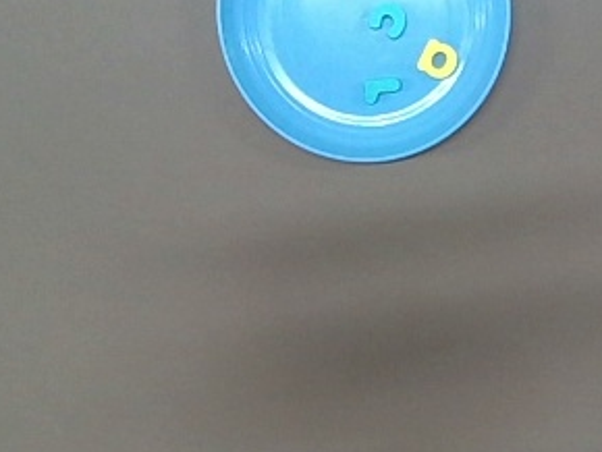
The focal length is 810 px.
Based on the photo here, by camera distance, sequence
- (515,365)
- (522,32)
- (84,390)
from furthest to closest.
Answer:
(84,390), (515,365), (522,32)

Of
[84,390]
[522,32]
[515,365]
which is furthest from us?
[84,390]

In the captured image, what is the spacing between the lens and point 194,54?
23.03 inches

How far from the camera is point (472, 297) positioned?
0.60m

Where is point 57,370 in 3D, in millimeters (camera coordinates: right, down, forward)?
(-187, 112, 661)

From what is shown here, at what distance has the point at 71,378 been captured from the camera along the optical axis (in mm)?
661

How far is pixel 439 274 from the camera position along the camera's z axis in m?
0.60

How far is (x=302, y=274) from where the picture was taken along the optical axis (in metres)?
0.61

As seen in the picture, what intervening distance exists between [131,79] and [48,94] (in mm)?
62

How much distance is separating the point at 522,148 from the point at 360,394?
228mm

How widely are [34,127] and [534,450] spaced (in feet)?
1.48

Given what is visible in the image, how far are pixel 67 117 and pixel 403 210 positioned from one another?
25.4cm

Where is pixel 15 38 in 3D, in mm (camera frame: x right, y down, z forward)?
(-201, -134, 602)

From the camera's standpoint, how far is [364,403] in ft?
2.06

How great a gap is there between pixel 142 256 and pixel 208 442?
0.522ft

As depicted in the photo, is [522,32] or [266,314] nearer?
[522,32]

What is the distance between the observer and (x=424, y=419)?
62.5cm

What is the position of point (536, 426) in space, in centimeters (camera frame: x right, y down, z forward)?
(18.4, 15.7, 61.3)

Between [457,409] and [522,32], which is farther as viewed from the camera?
[457,409]

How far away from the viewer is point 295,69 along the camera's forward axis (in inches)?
22.37

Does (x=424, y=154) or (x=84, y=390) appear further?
(x=84, y=390)

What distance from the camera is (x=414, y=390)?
0.62 m

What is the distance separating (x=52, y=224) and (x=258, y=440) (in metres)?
0.23
